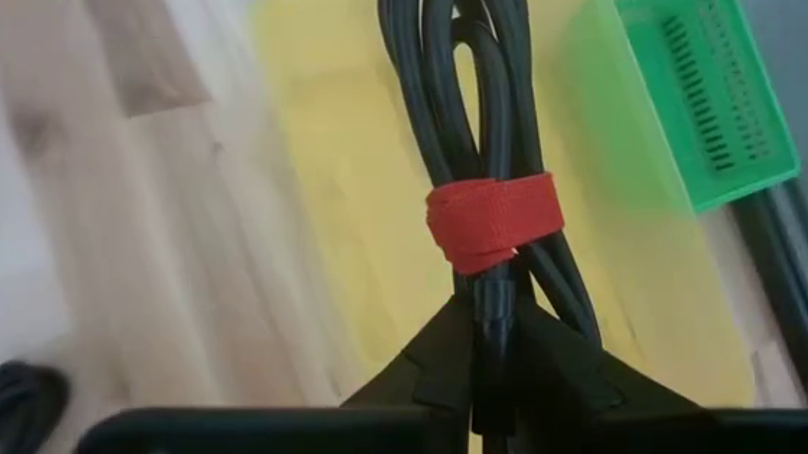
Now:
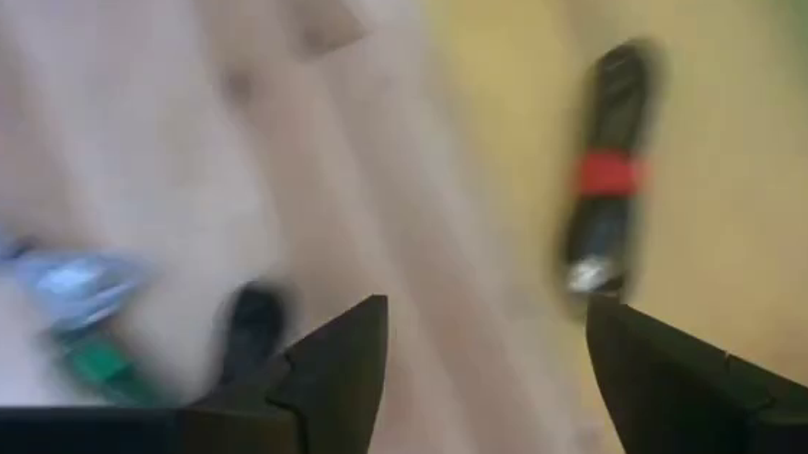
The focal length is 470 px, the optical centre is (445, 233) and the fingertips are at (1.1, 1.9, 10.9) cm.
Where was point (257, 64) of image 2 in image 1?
[66, 112]
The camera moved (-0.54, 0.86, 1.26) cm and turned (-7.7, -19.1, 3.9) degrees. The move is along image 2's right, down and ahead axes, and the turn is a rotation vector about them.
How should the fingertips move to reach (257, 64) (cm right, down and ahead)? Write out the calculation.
Same point in image 1: (66, 112)
Lens distortion: small
Corrected for the turn = (66, 112) rotated by (7.7, 19.1, -3.9) degrees = (260, 88)
Shift in y = 88 − 64 = 24 px
Pixels from centre = 88 − 233 = -145 px
Depth = (focal length × move down − pixels from centre × move ahead) / shift = (470 × 0.86 − (-145) × 1.26) / 24 = (404.2 − (-182.7)) / 24 = 586.9 / 24 = 24.5 cm
Right of the camera = (x − centre x) × depth / focal length = (257 − 445) × 24.5 / 470 = -9.8 cm
Down from the camera = (y − centre y) × depth / focal length = (64 − 233) × 24.5 / 470 = -8.8 cm
Offset = (right, down, depth) − fingertips = (-9.8, -8.8, 24.5) − (1.1, 1.9, 10.9) = (-10.9, -10.7, 13.6) cm
Between the fingers? no
